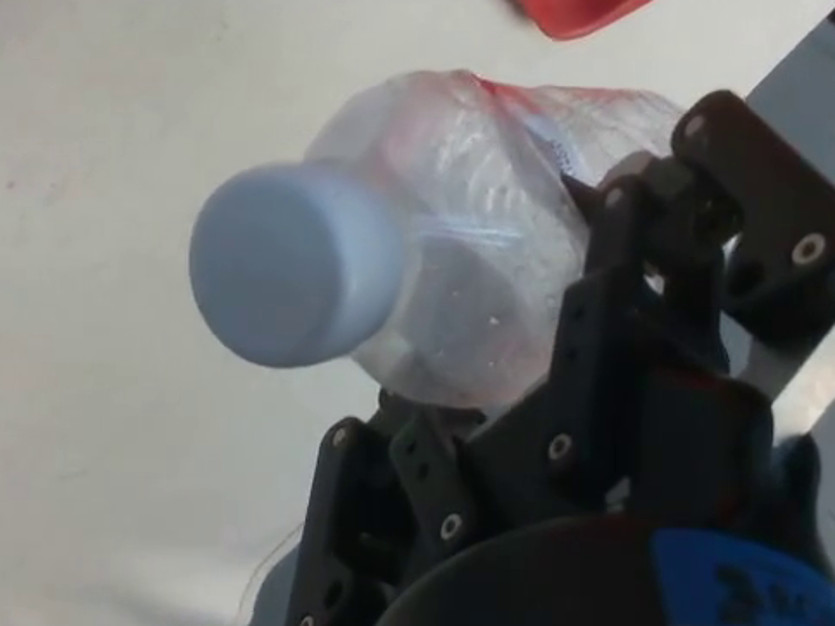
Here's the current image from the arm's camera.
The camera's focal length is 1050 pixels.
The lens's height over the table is 11.2 inches.
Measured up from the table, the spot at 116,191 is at 0.0 inches.
